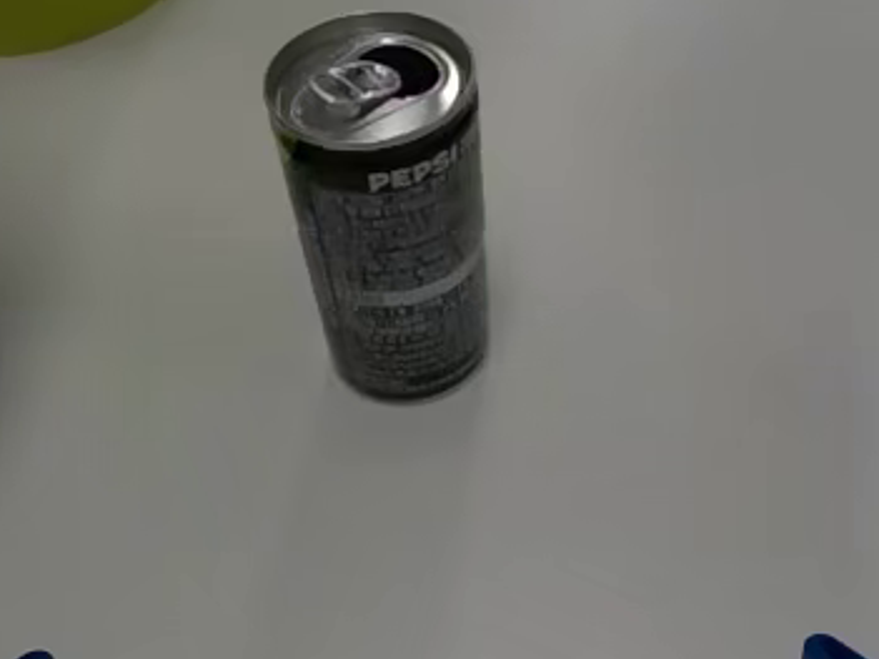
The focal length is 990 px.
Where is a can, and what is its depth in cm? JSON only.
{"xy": [379, 144], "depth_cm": 22.8}
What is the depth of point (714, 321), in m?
0.32
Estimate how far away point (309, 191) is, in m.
0.24
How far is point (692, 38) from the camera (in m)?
0.41
